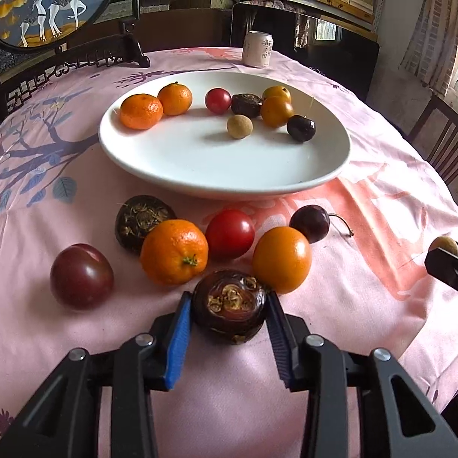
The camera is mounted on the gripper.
### Considering the gripper fingers open to 9 centimetres, is the wrinkled dark fruit at pixel (229, 300) narrow enough to fit between them?
Options: No | Yes
Yes

### From the camera's point of view, does the white plate at pixel (187, 153) need to move closer or farther to get to the wrinkled dark fruit at pixel (229, 300)?
Options: farther | closer
closer

### In the frame, which way do you look from the wrinkled dark fruit at pixel (229, 300) to find the white plate at pixel (187, 153): down or up?
Options: up | down
up

